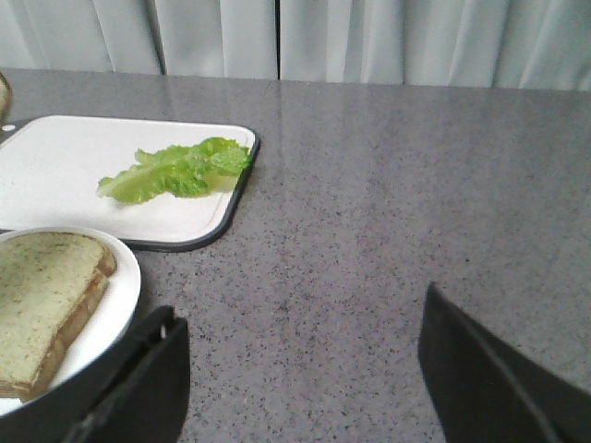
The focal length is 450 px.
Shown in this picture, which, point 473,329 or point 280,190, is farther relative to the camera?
point 280,190

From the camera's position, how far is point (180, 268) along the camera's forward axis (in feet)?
1.283

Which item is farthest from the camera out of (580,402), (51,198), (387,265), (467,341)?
(51,198)

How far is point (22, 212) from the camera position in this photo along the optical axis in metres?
0.445

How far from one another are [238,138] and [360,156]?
0.501 ft

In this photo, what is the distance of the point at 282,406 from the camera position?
0.292 metres

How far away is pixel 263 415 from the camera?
28.6 centimetres

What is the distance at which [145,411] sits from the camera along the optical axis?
89mm

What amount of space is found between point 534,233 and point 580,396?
402 mm

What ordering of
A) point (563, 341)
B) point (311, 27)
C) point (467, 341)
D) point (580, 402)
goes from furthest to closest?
point (311, 27) → point (563, 341) → point (467, 341) → point (580, 402)

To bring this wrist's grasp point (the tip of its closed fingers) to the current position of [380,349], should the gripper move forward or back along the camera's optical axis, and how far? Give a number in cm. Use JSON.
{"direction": "forward", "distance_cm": 21.0}

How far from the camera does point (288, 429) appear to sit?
0.279 metres

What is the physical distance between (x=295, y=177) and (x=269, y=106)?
195 mm

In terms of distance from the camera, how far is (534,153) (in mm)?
550

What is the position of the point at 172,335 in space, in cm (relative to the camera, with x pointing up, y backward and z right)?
(-2.8, -10.3, -2.7)

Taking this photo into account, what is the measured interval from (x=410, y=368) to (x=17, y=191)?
42.0 cm

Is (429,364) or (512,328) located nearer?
(429,364)

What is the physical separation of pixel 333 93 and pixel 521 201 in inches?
13.18

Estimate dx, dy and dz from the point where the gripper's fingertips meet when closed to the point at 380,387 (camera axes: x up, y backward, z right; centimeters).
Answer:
(-8.5, -18.6, 5.5)

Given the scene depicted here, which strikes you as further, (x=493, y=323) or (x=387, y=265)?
(x=387, y=265)

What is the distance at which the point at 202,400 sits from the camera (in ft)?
0.968

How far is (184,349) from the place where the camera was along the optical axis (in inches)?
4.44

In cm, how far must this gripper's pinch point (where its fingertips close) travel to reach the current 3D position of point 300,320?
23.5

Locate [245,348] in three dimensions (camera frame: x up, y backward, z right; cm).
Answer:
(-9.9, -32.6, -3.4)

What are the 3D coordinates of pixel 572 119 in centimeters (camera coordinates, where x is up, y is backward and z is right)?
(12.5, -62.6, 38.1)

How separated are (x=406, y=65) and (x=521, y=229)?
1.248 feet

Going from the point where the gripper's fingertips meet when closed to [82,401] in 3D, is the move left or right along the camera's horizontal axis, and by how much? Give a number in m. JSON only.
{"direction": "left", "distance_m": 0.037}
